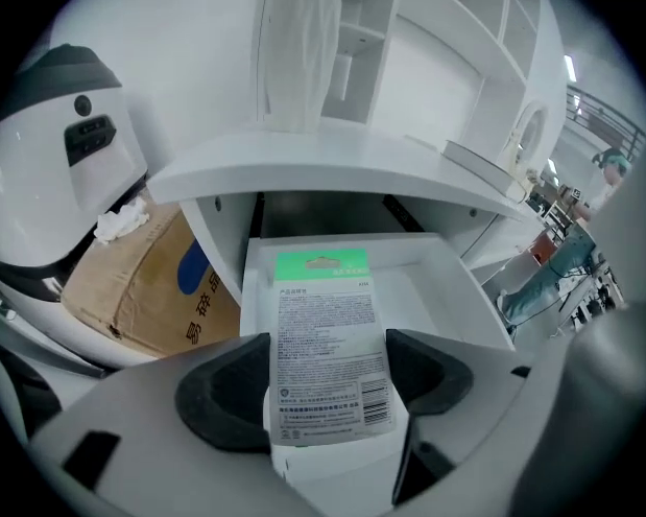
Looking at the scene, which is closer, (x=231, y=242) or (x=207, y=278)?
(x=231, y=242)

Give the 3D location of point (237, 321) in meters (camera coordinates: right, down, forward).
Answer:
(-0.233, 0.171, 0.382)

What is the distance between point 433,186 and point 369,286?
0.090m

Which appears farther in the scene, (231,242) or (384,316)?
(384,316)

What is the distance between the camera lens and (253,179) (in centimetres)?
7.4

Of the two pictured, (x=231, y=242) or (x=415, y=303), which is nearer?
(x=231, y=242)

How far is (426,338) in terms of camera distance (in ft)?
0.226

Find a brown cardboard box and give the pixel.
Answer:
(146, 291)

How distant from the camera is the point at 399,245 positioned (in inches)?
9.73

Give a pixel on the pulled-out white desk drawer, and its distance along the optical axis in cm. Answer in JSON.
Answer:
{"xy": [440, 278], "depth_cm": 25.8}

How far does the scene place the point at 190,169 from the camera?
0.064m

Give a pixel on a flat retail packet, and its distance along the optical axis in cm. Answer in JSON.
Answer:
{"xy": [323, 307], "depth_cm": 10.2}

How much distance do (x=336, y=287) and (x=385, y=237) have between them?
0.159 metres

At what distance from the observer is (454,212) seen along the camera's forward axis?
0.239 meters

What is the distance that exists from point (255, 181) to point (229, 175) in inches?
0.56

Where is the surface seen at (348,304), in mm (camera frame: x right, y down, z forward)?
(17, 31, 103)

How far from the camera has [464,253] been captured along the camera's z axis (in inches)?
9.15

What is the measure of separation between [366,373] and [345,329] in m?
0.032

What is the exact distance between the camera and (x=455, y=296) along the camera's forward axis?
0.226 m

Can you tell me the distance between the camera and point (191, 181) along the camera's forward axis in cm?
6.5

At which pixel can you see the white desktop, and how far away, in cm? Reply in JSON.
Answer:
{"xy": [334, 165], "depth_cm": 7.8}
